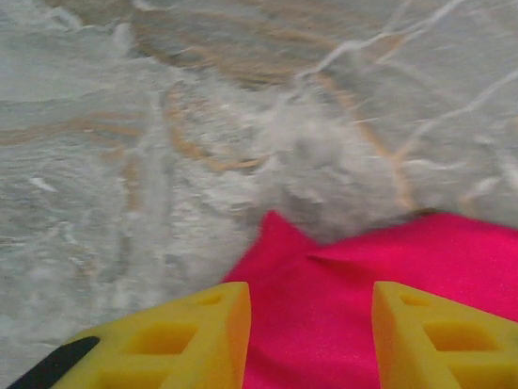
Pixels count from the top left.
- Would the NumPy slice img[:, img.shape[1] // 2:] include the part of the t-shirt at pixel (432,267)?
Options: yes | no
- yes
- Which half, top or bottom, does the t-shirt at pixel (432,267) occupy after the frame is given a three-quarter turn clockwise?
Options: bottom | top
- top
